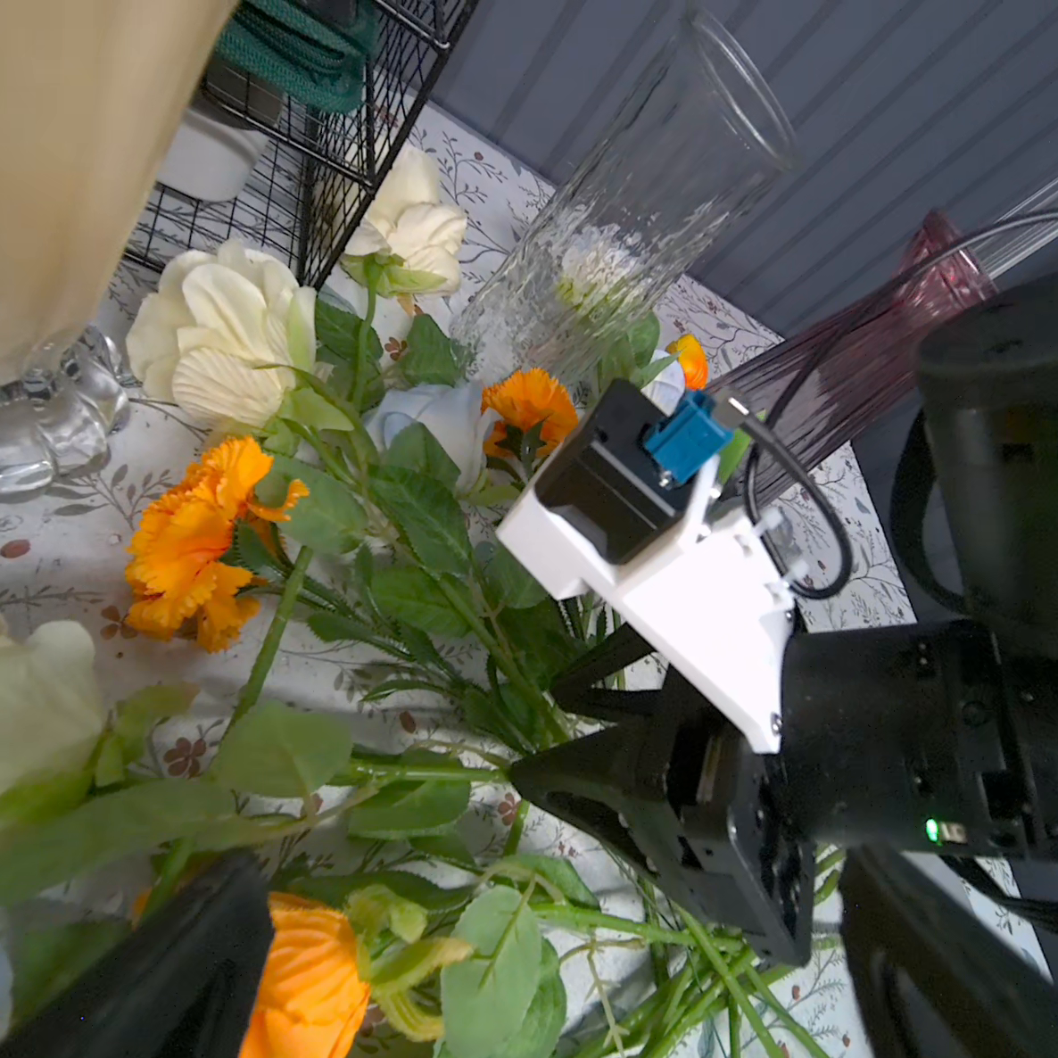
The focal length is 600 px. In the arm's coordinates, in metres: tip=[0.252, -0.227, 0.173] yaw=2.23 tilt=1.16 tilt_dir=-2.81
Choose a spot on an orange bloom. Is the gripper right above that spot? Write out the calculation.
Orange bloom: pixel (314, 994)
Where the gripper would land: (318, 911)
Offset right in the picture ≈ 0.000 m
Offset up in the picture ≈ -0.018 m
Picture right, in the arm's axes = (cos(yaw), sin(yaw)) = (cos(2.23), sin(2.23)) = (-0.612, 0.790)
Picture up, in the arm's axes = (-sin(yaw), cos(yaw)) = (-0.790, -0.612)
Move = offset right * picture right + offset up * picture up = 0.000 * (-0.612, 0.790) + (-0.018) * (-0.790, -0.612) = (0.014, 0.011) m
New position = tip + move = (0.252, -0.227) + (0.014, 0.011) = (0.266, -0.216) m
Length of the move = sqrt(0.014^2 + 0.011^2) = 0.018 m
Lined up (within 0.02 m)? 0.018 < 0.02, so yes
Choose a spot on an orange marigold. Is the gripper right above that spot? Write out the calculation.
Orange marigold: pixel (184, 582)
Where the gripper would land: (318, 911)
Offset right in the picture ≈ -0.057 m
Offset up in the picture ≈ 0.087 m
Picture right, in the arm's axes = (cos(yaw), sin(yaw)) = (cos(2.23), sin(2.23)) = (-0.612, 0.790)
Picture up, in the arm's axes = (-sin(yaw), cos(yaw)) = (-0.790, -0.612)
Move = offset right * picture right + offset up * picture up = -0.057 * (-0.612, 0.790) + 0.087 * (-0.790, -0.612) = (-0.034, -0.098) m
New position = tip + move = (0.252, -0.227) + (-0.034, -0.098) = (0.218, -0.325) m
Length of the move = sqrt((-0.034)^2 + (-0.098)^2) = 0.104 m
Lined up (within 0.02 m)? 0.104 >= 0.02, so no
